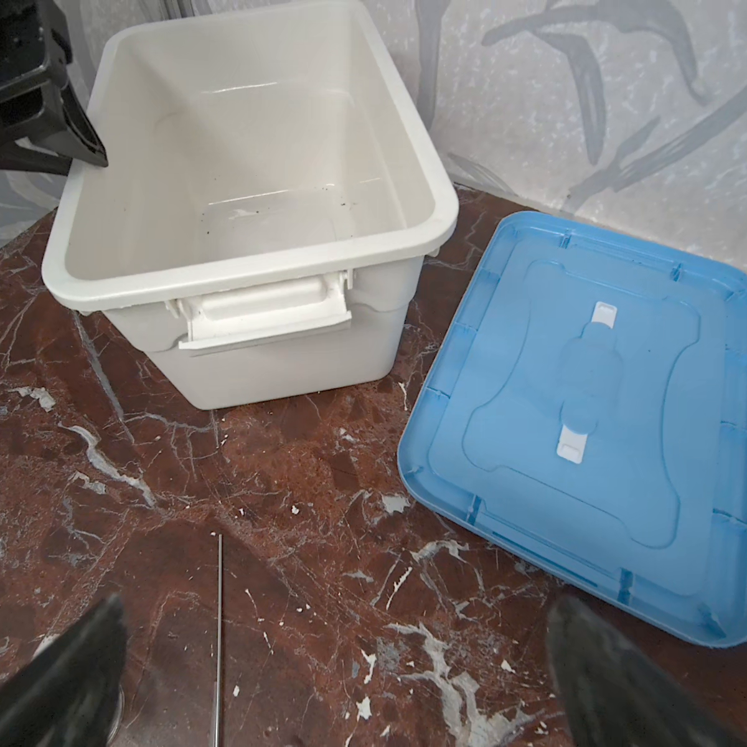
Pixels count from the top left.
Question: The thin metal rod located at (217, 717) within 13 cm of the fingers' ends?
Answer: Nope.

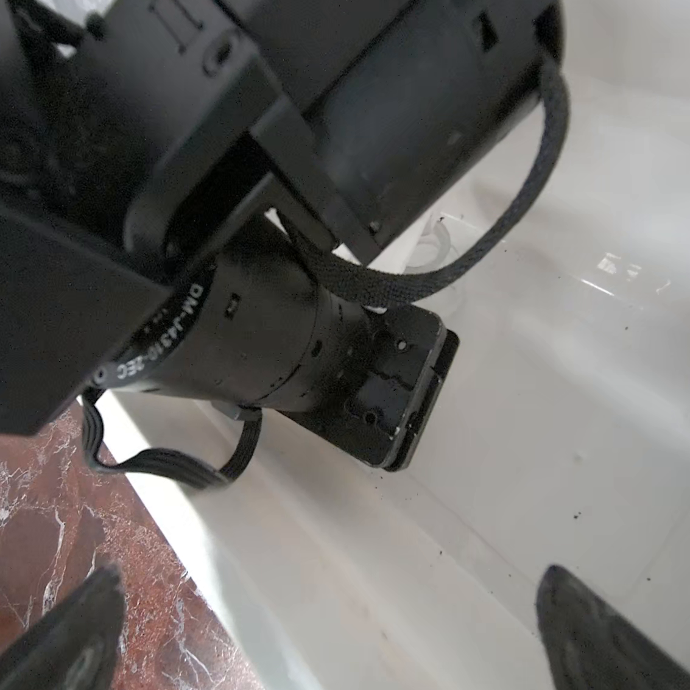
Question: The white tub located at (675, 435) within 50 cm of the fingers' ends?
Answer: Yep.

